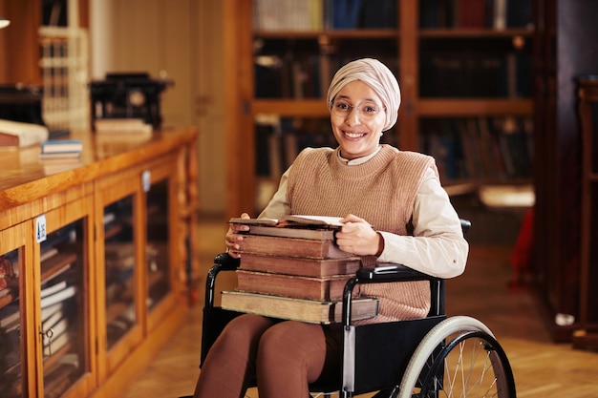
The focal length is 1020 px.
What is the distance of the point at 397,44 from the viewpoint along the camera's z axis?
606 centimetres

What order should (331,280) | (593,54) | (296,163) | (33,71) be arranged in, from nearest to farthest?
(331,280)
(296,163)
(593,54)
(33,71)

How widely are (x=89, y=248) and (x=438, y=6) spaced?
11.5 feet

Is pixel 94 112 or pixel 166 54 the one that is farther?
pixel 166 54

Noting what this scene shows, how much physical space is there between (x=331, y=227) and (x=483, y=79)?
4.08 m

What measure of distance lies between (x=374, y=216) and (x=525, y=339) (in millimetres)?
2097

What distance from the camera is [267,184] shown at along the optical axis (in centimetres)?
614

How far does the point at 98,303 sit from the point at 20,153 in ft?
2.01

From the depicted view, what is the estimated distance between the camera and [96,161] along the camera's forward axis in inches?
123

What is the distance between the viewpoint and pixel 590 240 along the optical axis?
411cm

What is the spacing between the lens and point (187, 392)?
140 inches

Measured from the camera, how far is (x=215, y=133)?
8.20 meters

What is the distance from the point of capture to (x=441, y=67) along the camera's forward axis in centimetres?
607

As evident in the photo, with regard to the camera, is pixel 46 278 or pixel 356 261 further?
pixel 46 278

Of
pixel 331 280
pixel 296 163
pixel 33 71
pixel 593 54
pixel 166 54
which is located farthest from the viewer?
pixel 166 54

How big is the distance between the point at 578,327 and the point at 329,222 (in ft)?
7.38

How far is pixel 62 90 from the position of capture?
21.7 feet

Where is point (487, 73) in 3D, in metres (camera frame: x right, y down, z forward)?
(1.12, -0.74, 6.08)

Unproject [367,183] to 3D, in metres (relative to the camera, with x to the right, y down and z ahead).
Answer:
(0.16, -0.04, 2.44)

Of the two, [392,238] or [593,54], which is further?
[593,54]

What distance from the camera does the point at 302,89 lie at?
6062mm

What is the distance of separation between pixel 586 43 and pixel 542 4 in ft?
4.12

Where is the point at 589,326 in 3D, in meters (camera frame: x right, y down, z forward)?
(1.16, 0.51, 4.09)
